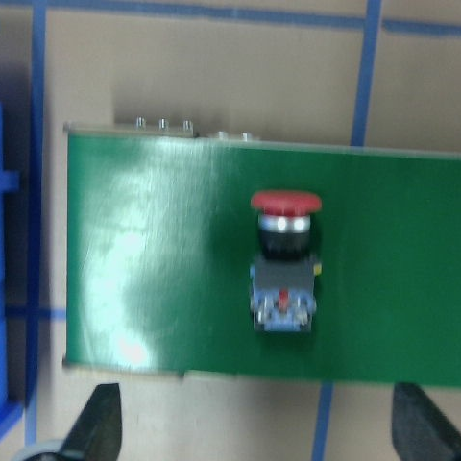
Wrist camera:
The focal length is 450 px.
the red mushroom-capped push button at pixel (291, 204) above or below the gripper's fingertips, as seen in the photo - Above
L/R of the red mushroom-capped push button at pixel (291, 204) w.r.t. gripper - Right
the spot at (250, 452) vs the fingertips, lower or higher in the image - Lower
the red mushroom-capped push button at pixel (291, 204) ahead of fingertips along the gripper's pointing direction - 11 centimetres
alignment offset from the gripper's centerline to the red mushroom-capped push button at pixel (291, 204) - 3 centimetres right; 6 centimetres up
